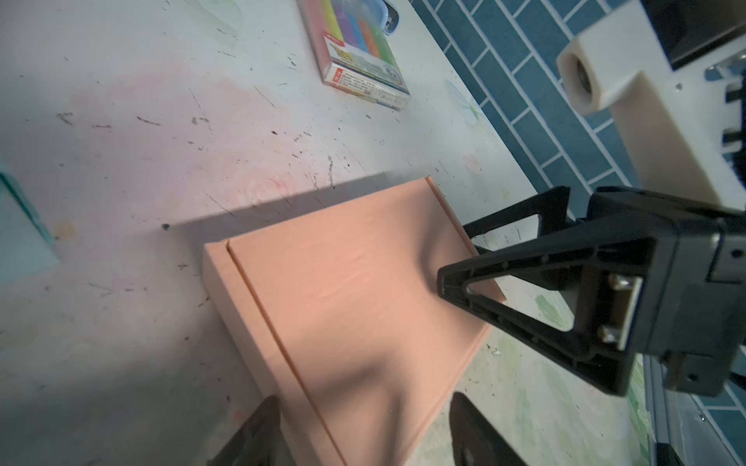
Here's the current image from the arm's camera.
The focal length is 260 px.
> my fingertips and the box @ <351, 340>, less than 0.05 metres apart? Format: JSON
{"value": true}
